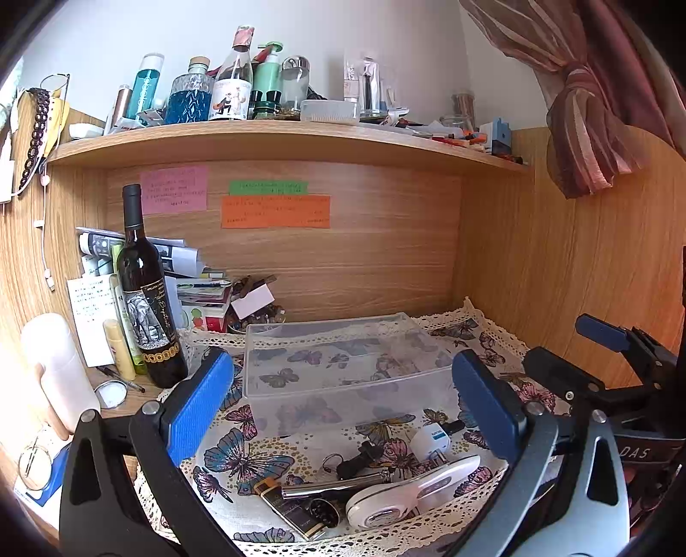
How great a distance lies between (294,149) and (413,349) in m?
0.386

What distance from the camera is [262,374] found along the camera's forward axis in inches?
14.35

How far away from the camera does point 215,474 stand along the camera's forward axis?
0.187 metres

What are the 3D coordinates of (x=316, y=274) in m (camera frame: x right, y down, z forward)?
(-0.054, -0.005, 0.527)

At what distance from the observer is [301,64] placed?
305 millimetres

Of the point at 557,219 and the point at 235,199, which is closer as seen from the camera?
the point at 557,219

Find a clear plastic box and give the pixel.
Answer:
[343, 368]

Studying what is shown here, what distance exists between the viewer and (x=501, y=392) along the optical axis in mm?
72

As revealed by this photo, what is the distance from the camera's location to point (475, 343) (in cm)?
47.0

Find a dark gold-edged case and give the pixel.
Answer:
[292,510]

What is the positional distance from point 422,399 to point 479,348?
8.96 inches

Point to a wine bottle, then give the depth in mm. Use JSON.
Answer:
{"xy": [148, 300], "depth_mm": 268}

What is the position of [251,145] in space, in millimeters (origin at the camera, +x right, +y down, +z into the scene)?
(-119, -170, 295)

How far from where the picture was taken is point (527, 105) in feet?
1.173

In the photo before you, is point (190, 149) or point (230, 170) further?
point (230, 170)

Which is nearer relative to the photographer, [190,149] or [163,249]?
[190,149]

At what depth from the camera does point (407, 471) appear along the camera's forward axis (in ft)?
0.704

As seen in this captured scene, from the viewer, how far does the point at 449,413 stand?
0.299m

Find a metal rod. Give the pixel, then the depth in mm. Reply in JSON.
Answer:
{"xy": [339, 486], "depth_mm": 182}

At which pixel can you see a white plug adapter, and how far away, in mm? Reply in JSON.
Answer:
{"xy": [431, 441], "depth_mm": 221}

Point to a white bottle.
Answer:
(56, 368)

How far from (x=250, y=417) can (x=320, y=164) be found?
43.2cm

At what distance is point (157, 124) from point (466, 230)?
0.620 meters
